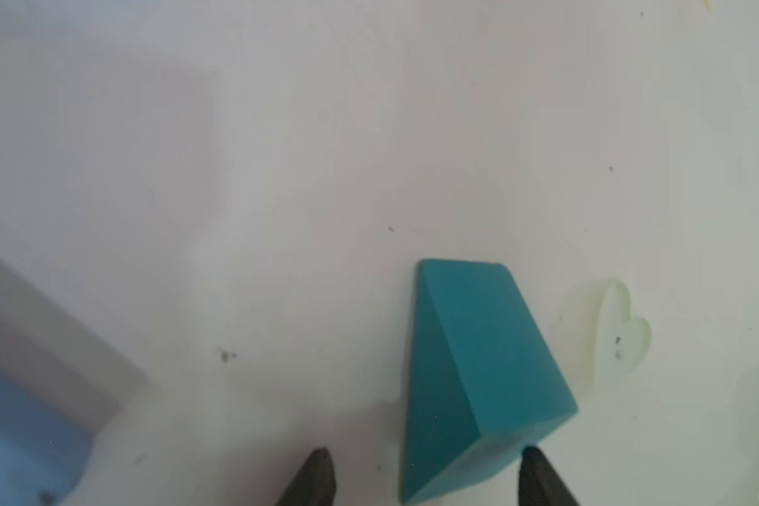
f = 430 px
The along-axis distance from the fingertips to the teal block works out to 0.7 centimetres.
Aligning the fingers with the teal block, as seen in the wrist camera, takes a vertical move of 1.5 centimetres up.
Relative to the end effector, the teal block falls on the right.
